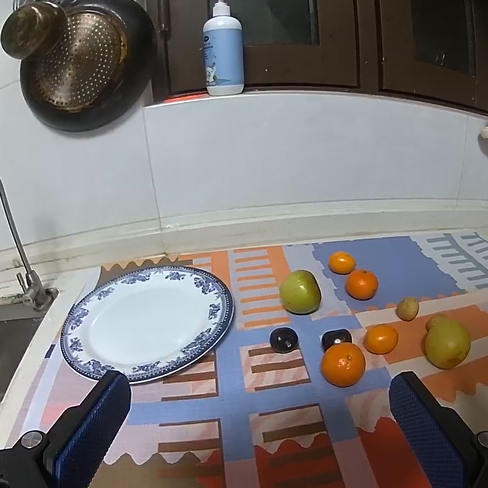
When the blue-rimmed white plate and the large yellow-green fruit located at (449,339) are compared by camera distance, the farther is the blue-rimmed white plate.
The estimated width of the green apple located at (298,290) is 45 mm.
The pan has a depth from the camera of 312 mm.
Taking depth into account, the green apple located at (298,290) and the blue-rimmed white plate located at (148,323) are 181 mm apart.
